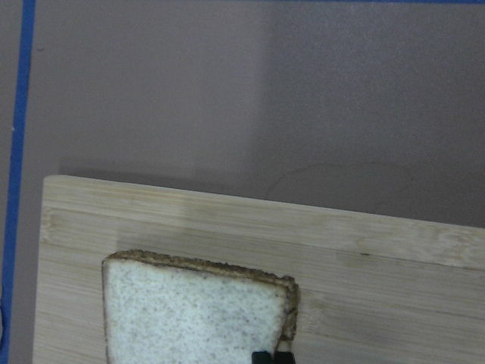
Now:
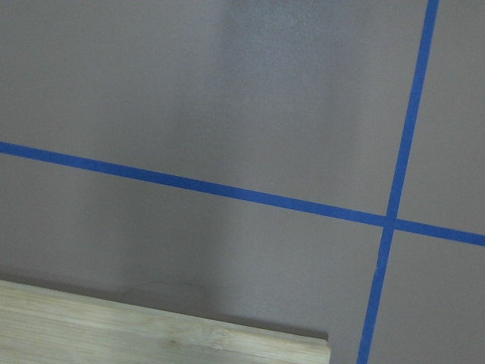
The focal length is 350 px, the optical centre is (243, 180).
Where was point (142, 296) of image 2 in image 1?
[298, 188]
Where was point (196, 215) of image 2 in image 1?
[383, 45]
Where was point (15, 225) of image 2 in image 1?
[106, 99]
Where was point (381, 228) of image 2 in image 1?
out of view
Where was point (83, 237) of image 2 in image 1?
[201, 105]
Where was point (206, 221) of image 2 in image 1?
[401, 51]
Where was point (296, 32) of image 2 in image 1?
out of view
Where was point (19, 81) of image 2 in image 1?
out of view
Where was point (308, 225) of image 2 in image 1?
out of view
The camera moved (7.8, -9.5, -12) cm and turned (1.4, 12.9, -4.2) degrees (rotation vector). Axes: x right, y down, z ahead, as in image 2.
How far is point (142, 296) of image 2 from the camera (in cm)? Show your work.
Same point in image 1: (298, 188)
Lens distortion: small
With the camera's turn undone = (298, 188) rotated by (-1.4, -12.9, 4.2) degrees = (218, 198)
Shift in y = 198 - 296 = -98 px
Pixels from centre = 198 - 180 = 18 px
Depth = (focal length · move down - pixels from centre · move ahead) / shift = (350 · (-9.5) - 18 · (-12)) / (-98) = (-3325 - (-216)) / (-98) = -3109 / (-98) = 31.7 cm
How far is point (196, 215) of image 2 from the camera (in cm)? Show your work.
Same point in image 1: (383, 45)
Lens distortion: small
With the camera's turn undone = (383, 45) rotated by (-1.4, -12.9, 4.2) degrees = (305, 70)
Shift in y = 70 - 215 = -145 px
Pixels from centre = 70 - 180 = -110 px
Depth = (focal length · move down - pixels from centre · move ahead) / shift = (350 · (-9.5) - (-110) · (-12)) / (-145) = (-3325 - 1320) / (-145) = -4645 / (-145) = 32.0 cm
